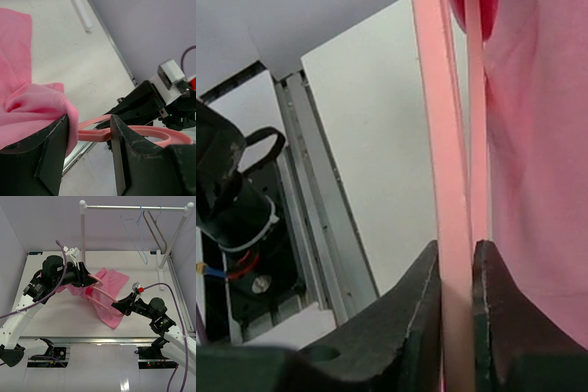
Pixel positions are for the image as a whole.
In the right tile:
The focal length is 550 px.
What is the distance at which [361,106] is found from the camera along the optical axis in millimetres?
644

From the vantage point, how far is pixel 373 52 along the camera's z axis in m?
0.709

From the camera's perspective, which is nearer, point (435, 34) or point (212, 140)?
point (435, 34)

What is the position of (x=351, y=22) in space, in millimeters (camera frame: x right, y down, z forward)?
(-56, -249, 804)

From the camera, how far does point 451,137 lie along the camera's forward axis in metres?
0.120

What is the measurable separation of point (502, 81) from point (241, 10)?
605 millimetres

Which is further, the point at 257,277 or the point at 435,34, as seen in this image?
the point at 257,277

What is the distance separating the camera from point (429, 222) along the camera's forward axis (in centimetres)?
48.2

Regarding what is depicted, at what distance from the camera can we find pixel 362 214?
20.79 inches

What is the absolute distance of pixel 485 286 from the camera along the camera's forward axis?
108 millimetres

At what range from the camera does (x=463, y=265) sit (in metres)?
0.111

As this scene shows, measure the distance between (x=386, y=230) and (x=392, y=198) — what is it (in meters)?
0.037

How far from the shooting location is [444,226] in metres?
0.114

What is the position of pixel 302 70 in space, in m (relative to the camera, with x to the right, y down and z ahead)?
(-0.123, -0.178, 0.803)

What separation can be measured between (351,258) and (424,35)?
394 millimetres

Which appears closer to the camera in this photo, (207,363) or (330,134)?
(207,363)

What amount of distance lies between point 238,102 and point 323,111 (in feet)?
0.535
